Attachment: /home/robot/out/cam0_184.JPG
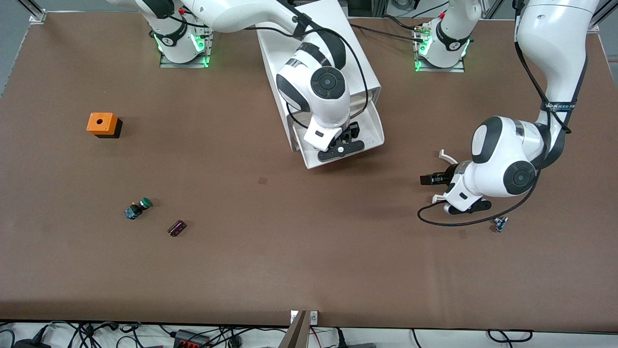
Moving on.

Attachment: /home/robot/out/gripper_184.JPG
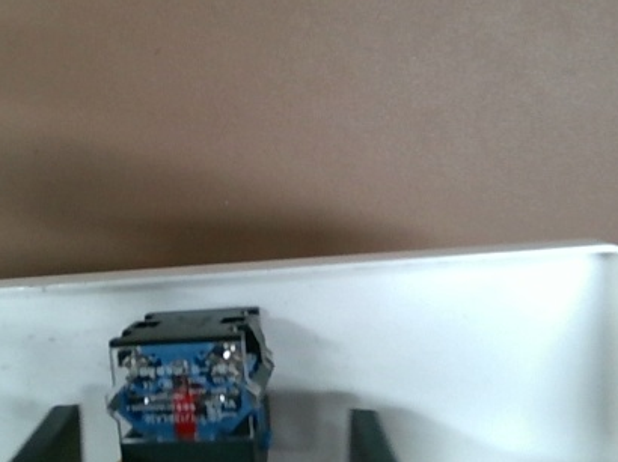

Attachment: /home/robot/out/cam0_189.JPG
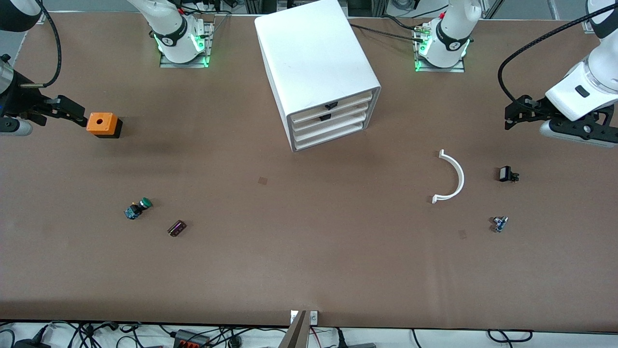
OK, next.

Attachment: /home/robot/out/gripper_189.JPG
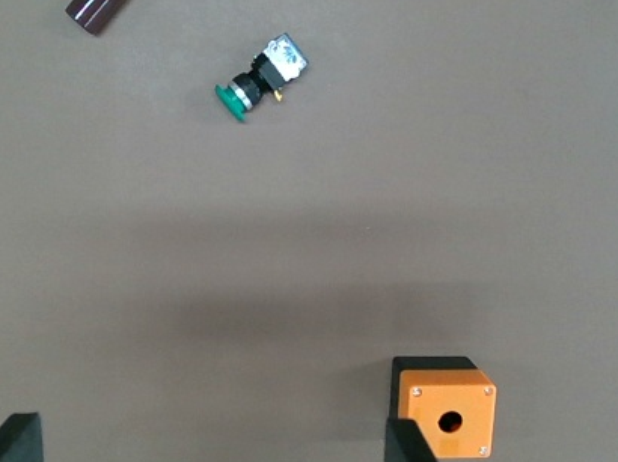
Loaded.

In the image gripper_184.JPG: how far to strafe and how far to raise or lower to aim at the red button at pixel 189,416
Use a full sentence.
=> For a straight-on approach to the red button at pixel 189,416, shift the end effector 0.2 in left and 0.6 in up.
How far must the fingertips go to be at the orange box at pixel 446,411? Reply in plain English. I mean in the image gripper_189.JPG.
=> Straight-line range from the fingertips to the orange box at pixel 446,411: 16.2 in.
